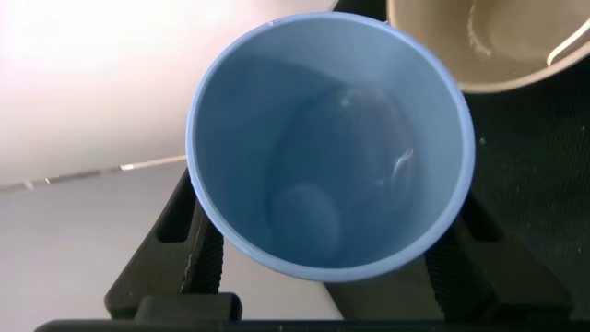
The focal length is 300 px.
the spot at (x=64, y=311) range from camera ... 24.9 cm
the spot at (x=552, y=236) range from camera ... 18.3 cm
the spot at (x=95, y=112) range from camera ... 26.2 cm
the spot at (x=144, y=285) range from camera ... 6.8 cm
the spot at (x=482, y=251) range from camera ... 7.5 cm
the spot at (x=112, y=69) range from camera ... 24.2 cm
